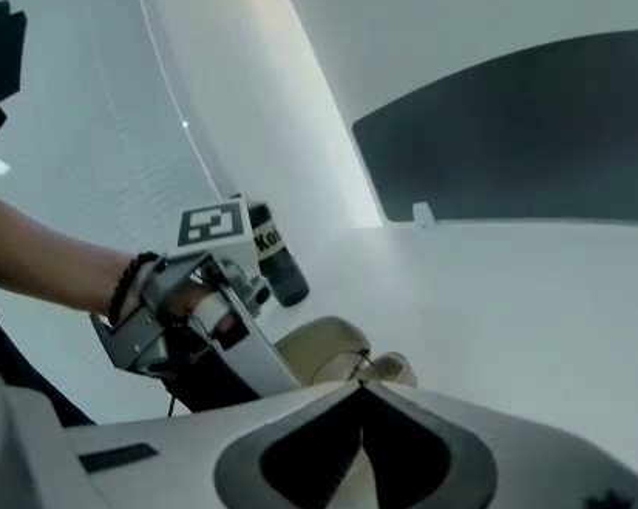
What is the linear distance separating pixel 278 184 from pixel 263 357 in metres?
0.584

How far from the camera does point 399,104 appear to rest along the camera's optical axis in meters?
0.340

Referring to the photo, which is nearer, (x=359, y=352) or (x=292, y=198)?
(x=359, y=352)

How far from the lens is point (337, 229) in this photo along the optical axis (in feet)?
2.466

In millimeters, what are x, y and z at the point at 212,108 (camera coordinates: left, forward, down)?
(292, 552, -379)

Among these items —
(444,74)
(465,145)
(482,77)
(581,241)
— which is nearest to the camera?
(581,241)

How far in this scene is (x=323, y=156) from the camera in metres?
0.701

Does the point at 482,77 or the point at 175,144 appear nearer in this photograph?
the point at 482,77

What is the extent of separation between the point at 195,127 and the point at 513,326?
0.745 m

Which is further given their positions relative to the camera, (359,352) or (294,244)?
(294,244)

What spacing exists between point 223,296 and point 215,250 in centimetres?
3.4

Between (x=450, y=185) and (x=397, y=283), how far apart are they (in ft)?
0.649

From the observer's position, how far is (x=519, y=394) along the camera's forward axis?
0.117m

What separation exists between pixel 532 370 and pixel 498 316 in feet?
0.231

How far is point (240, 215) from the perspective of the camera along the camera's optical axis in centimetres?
19.5

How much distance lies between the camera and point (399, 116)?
1.157 ft

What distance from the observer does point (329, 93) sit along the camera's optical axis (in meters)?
0.670

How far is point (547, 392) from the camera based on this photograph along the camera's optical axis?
0.103 metres

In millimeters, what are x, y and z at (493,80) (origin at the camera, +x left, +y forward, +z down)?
(-213, 208, -233)

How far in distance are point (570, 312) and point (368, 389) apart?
0.706 ft

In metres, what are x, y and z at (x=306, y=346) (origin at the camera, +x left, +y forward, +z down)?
(0.014, 0.224, 0.091)

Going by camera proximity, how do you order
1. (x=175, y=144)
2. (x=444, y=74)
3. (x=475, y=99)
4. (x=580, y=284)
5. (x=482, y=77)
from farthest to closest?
(x=175, y=144) > (x=444, y=74) > (x=475, y=99) > (x=482, y=77) > (x=580, y=284)

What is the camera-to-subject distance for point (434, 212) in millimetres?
409
